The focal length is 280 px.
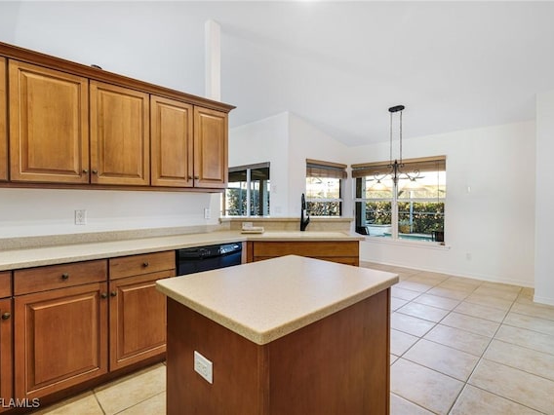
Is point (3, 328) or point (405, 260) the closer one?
point (3, 328)

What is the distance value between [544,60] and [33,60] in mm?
4377

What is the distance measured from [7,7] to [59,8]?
0.41 metres

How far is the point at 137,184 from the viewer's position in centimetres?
231

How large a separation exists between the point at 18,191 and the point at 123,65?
2.20 meters

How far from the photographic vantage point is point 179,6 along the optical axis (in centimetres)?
262

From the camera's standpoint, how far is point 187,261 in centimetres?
221

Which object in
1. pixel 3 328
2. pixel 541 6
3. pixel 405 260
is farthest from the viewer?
pixel 405 260

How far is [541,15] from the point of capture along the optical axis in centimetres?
226

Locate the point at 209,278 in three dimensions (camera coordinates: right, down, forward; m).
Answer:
(-0.31, 0.32, 1.29)

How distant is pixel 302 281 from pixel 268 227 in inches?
76.1

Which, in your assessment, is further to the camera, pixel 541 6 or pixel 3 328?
pixel 541 6

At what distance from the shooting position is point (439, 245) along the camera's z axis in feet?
15.5

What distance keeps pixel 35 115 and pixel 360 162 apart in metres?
5.01

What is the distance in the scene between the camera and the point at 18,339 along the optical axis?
1.55 m

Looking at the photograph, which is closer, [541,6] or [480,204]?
[541,6]

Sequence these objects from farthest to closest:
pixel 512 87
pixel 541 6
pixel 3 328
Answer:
pixel 512 87 > pixel 541 6 > pixel 3 328

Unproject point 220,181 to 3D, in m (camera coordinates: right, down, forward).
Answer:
(-0.56, -0.26, 2.83)

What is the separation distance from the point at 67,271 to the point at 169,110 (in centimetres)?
148

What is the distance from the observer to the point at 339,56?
3.13 meters

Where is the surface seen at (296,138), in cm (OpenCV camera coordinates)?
(32, -115, 470)

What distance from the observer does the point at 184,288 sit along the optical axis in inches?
44.7

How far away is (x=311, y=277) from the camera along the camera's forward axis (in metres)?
1.32
